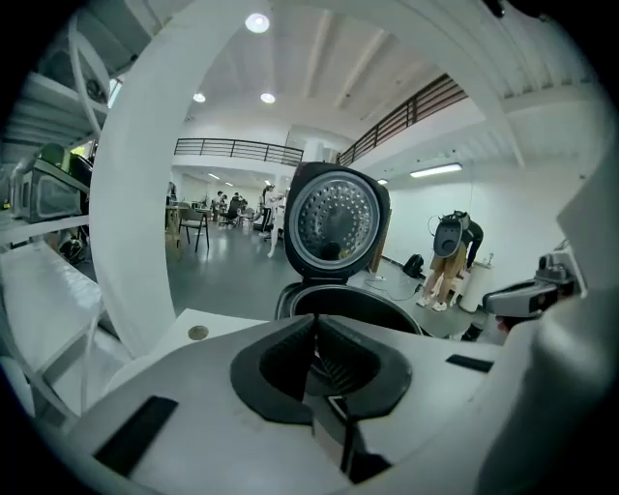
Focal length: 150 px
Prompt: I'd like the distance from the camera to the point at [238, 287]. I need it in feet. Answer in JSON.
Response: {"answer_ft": 5.0}

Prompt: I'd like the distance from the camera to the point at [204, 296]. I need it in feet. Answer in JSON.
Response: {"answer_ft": 4.0}

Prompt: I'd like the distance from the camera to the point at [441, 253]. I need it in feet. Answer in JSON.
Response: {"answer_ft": 4.5}

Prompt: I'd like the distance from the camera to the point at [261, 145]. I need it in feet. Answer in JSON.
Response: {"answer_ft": 15.8}

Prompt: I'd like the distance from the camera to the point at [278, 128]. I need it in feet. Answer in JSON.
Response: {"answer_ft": 15.4}

